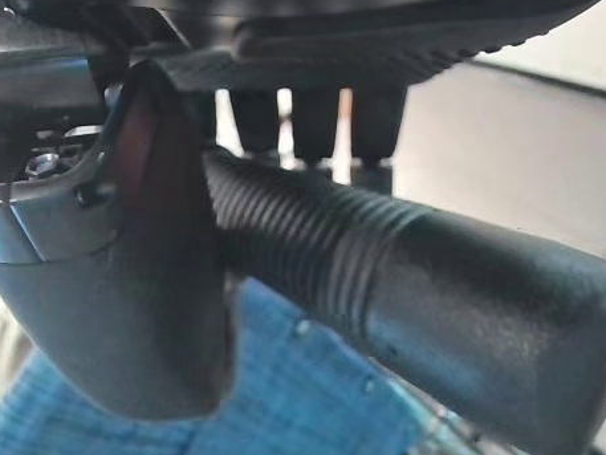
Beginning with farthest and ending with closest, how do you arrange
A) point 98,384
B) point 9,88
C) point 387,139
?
point 387,139
point 98,384
point 9,88

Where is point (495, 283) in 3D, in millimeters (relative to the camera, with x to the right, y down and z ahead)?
(31, 9, 68)

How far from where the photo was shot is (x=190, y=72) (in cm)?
7.6

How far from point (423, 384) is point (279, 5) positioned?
68mm

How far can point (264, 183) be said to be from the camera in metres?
0.090

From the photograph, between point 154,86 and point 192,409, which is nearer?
point 154,86

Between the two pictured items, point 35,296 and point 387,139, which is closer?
point 35,296

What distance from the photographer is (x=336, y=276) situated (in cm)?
7.8

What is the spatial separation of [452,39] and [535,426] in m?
0.062

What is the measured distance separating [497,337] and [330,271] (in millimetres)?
29

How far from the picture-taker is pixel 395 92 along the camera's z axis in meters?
0.105

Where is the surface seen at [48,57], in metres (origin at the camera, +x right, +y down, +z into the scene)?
(-0.038, -0.025, 0.055)

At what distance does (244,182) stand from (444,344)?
52 mm

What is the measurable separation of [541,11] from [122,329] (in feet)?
0.284

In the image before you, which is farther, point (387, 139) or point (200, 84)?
point (387, 139)

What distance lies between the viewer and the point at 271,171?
0.305ft

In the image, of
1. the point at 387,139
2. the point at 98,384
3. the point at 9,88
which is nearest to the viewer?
the point at 9,88

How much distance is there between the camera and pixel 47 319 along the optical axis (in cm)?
6.8

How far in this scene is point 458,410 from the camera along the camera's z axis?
0.075 metres

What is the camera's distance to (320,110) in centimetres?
10.8

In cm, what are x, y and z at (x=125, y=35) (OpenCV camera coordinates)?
(-2.7, -2.9, 5.8)

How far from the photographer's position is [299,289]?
8.3cm

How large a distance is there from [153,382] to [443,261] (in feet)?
0.203
